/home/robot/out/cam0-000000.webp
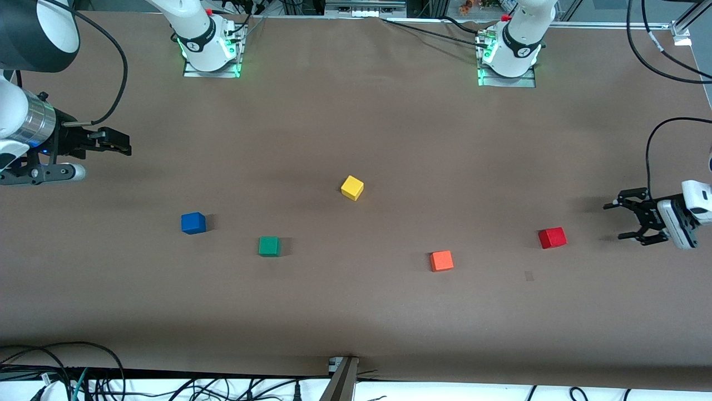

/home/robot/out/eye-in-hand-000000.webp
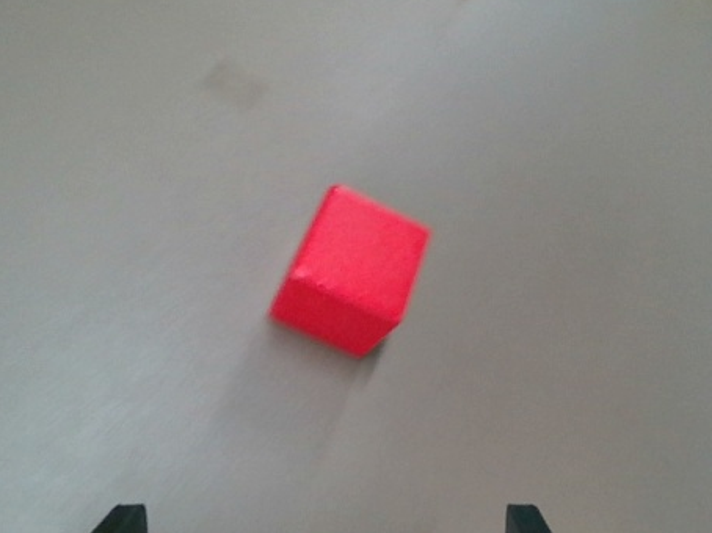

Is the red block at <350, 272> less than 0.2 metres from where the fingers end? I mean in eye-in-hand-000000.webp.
yes
